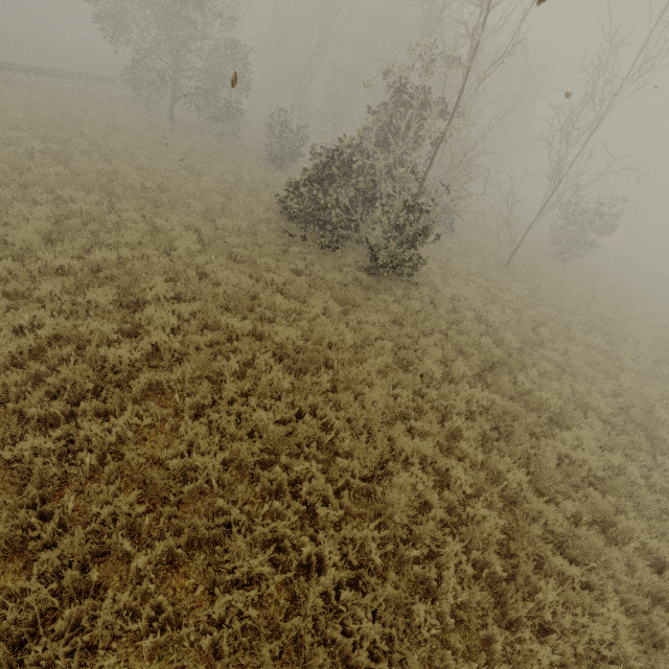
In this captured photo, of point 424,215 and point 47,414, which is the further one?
point 424,215

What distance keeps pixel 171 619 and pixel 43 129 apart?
19.3 m

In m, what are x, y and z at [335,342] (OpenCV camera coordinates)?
(0.01, 0.19, 8.28)

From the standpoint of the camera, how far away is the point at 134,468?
479 cm

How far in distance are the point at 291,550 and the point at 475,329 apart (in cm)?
856

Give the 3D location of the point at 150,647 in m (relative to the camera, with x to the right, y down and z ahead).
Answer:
(-1.81, 3.08, 3.29)

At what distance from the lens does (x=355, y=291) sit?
1037 cm

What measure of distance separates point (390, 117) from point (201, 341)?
422 inches

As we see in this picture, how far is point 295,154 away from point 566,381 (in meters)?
19.0

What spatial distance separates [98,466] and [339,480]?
3.39 metres

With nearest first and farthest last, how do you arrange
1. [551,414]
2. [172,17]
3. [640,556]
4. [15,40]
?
[640,556]
[551,414]
[172,17]
[15,40]

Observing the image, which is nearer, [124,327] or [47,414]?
[47,414]

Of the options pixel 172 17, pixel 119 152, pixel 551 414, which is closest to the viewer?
pixel 551 414

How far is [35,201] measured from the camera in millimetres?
9766

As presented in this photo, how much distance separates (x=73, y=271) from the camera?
715cm

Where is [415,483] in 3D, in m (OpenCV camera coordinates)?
(1.34, 2.47, 5.54)

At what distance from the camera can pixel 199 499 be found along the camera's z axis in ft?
15.5

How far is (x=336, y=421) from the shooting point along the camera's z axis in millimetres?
6258

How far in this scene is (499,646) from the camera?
4.14 metres

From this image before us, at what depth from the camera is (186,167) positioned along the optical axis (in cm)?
1547

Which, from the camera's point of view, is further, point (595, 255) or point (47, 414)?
point (595, 255)
